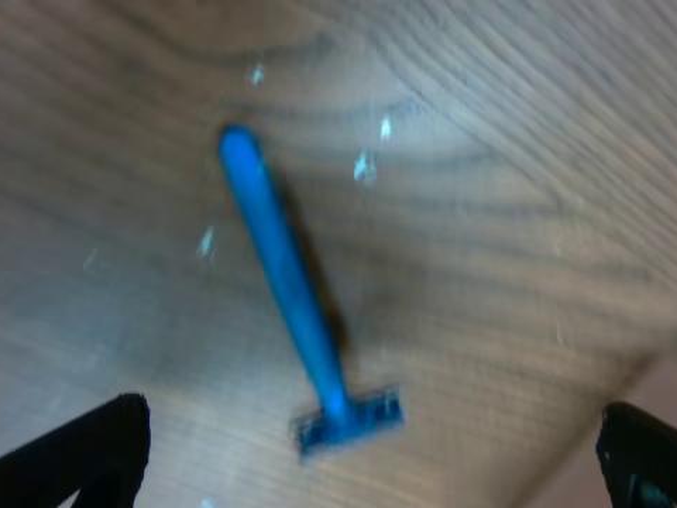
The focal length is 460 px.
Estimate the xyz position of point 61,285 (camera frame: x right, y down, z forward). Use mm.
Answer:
(-86, 10, 149)

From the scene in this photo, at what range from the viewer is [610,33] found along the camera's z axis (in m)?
0.14

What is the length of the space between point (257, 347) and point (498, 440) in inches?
4.44

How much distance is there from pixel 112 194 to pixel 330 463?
12.8 cm

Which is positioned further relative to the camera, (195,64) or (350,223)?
(350,223)

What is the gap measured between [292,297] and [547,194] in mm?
97

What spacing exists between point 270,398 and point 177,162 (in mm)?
89

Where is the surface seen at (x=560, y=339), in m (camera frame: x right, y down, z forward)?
(0.091, 0.035, 0.179)

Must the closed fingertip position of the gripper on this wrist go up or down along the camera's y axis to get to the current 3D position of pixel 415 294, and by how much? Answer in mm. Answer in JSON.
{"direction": "up", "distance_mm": 19}

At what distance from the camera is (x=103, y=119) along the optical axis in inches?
5.33

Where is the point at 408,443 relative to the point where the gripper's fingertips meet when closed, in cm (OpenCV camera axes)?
(2.1, 4.5, 9.2)

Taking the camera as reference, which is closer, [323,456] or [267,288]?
[267,288]

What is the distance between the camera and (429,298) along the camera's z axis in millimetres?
166

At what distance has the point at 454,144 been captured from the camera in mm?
148

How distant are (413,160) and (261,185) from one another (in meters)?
0.05

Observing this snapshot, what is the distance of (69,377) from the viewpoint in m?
0.16

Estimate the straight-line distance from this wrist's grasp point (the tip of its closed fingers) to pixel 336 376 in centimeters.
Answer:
6.4

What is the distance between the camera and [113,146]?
5.43 inches

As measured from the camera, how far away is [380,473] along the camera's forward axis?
0.624 ft

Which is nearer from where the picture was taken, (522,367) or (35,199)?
(35,199)

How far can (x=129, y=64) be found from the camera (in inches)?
5.17

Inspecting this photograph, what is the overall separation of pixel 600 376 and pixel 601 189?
0.08 meters

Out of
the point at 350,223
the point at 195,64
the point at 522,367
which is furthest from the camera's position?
the point at 522,367

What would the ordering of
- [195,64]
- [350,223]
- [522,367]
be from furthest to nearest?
[522,367] > [350,223] > [195,64]

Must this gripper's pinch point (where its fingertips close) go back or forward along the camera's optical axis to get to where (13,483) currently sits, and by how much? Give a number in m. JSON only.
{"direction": "back", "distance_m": 0.030}

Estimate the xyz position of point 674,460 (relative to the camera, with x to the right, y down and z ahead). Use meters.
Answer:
(0.053, 0.033, 0.068)

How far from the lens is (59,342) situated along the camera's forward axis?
15.5 cm
